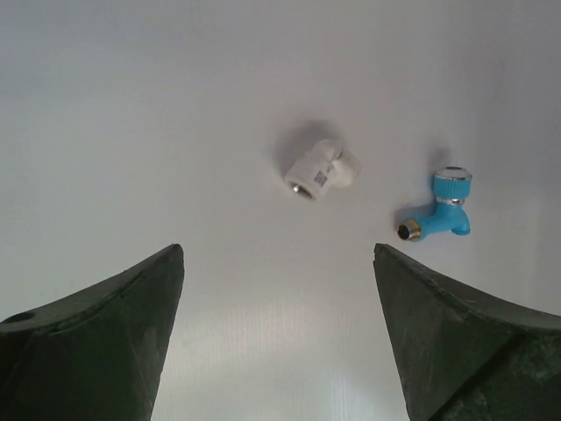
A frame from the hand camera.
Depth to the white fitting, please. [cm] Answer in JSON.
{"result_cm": 28.2}
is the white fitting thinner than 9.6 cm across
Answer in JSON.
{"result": true}
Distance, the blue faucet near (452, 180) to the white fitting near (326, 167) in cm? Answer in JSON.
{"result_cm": 16.4}
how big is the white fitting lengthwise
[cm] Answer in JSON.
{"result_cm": 5.7}
